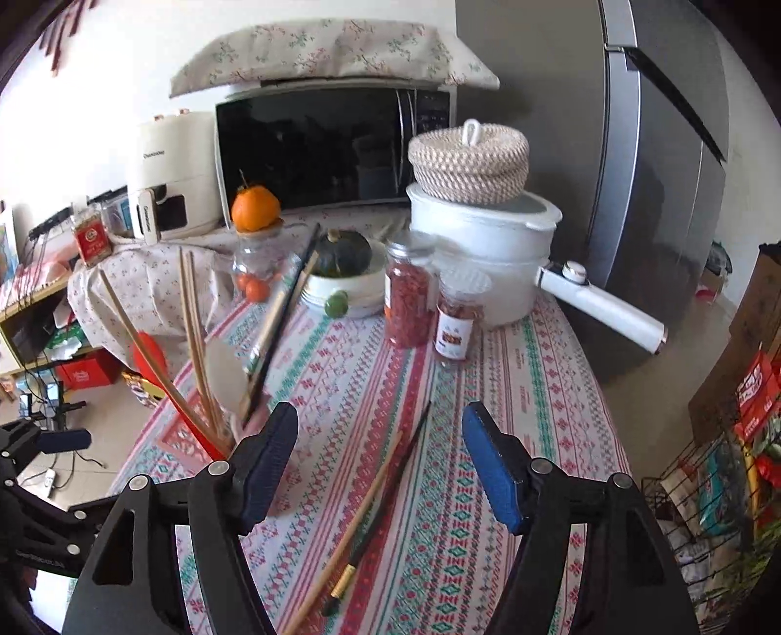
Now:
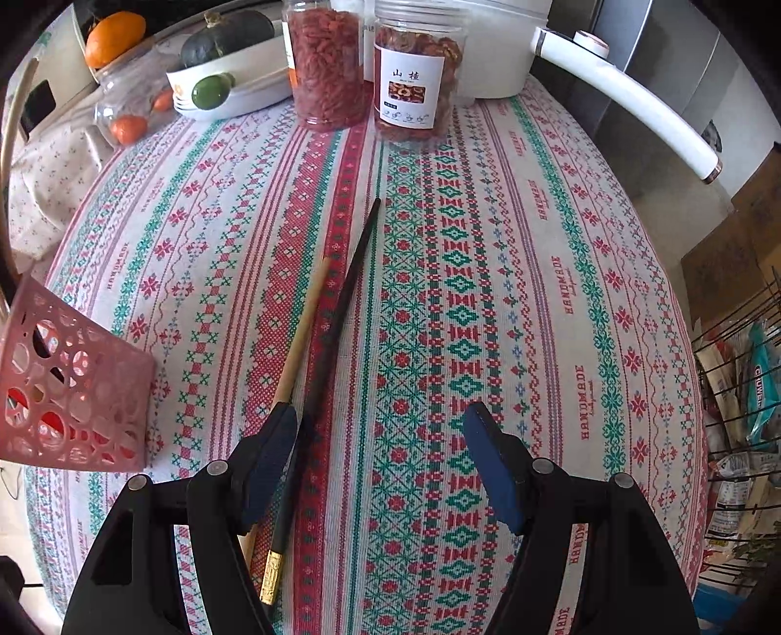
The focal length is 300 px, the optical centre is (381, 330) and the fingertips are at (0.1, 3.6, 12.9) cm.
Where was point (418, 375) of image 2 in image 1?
[440, 491]
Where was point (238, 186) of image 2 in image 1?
[349, 376]
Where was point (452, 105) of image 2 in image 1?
[479, 335]
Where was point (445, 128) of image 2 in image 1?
[473, 354]
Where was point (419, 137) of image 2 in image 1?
[456, 362]
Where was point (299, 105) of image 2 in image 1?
[388, 329]
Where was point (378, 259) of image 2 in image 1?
[426, 435]
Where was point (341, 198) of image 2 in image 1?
[410, 398]
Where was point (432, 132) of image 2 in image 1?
[464, 360]
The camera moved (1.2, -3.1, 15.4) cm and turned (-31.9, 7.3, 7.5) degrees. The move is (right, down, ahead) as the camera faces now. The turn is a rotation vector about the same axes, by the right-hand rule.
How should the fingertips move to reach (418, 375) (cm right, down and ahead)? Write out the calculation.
In image 1: (440, 491)
Lens distortion: too large to triangulate
Depth by eye ≈ 13.7 cm
Right of the camera = (x - centre x) · depth / focal length = (418 - 381) · 13.7 / 300 = 1.7 cm
Down from the camera = (y - centre y) · depth / focal length = (375 - 330) · 13.7 / 300 = 2.1 cm
Offset = (right, down, depth) - fingertips = (1.7, 2.1, 13.7) - (0.1, 3.6, 12.9) = (1.6, -1.5, 0.8) cm
Between the fingers? maybe
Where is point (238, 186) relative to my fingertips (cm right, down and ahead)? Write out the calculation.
In image 1: (349, 376)
Lens distortion: too large to triangulate
Depth by eye ≈ 18.0 cm
Right of the camera ≈ -10.3 cm
Down from the camera ≈ -10.3 cm
Offset = (right, down, depth) - fingertips = (-10.3, -10.3, 18.0) - (0.1, 3.6, 12.9) = (-10.4, -13.9, 5.1) cm
Between the fingers? no
